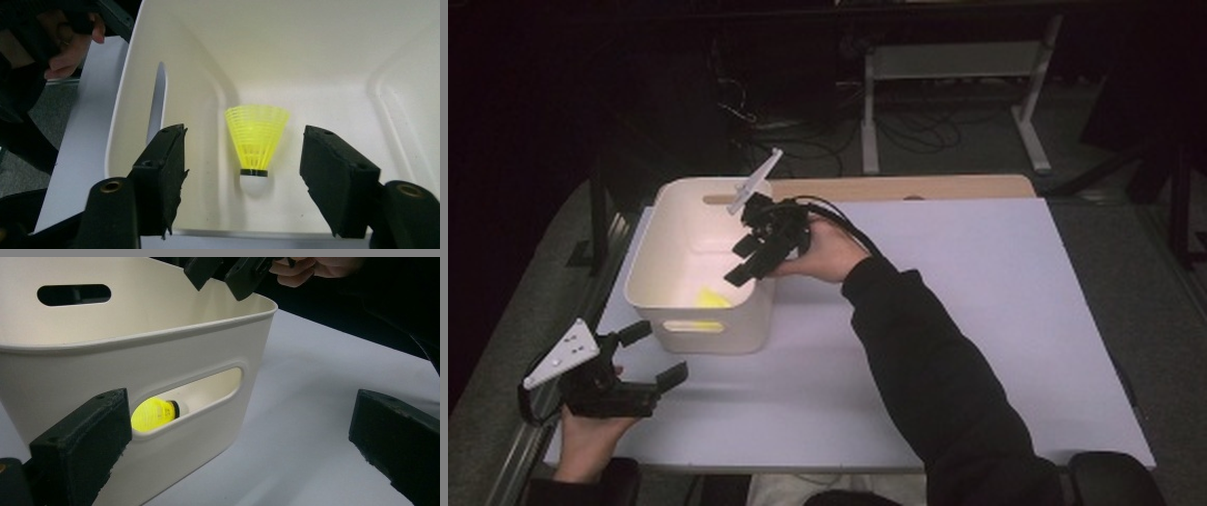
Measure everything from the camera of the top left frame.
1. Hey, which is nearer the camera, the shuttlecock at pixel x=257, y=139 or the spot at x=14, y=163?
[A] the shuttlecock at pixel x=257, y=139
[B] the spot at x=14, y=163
[A]
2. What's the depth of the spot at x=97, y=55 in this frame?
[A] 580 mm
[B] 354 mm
[B]
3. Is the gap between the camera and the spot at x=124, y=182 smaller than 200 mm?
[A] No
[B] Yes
[B]
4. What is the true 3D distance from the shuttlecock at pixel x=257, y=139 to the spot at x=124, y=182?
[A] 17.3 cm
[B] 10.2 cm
[A]
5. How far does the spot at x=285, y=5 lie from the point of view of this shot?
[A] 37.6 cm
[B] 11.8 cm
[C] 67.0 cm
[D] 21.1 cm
[D]
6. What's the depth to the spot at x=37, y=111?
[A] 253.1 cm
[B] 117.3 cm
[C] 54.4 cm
[B]
